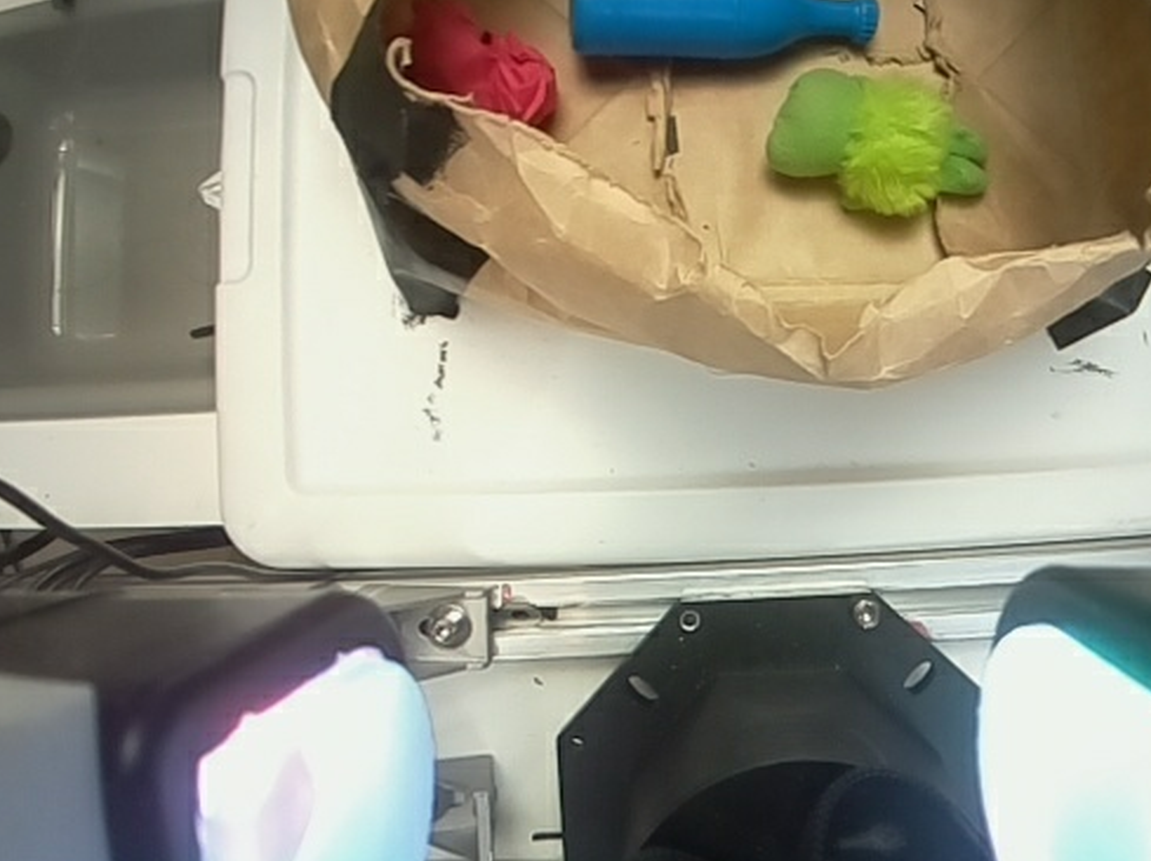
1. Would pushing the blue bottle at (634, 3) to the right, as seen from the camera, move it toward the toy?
yes
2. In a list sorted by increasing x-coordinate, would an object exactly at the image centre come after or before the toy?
before
